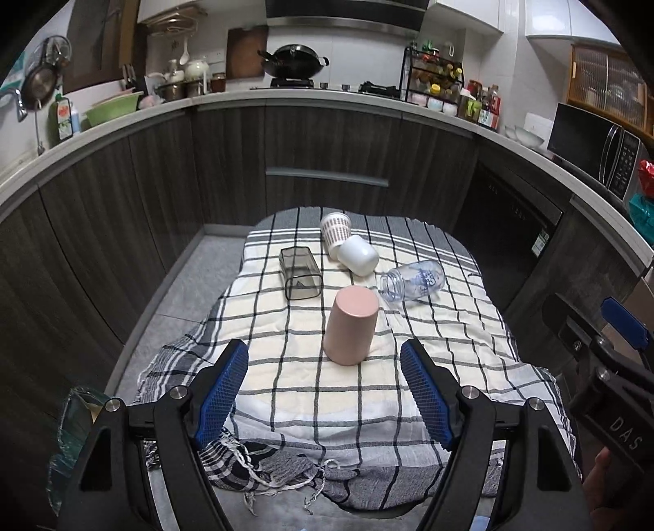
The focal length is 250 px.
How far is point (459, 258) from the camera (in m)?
0.605
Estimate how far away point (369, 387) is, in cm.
33.7
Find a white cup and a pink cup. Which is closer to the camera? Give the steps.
White cup: at (357, 255), depth ≈ 48.5 cm
Pink cup: at (352, 317), depth ≈ 30.4 cm
Comparison: 30.4 < 48.5
Closer: pink cup
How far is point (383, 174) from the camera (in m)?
1.095
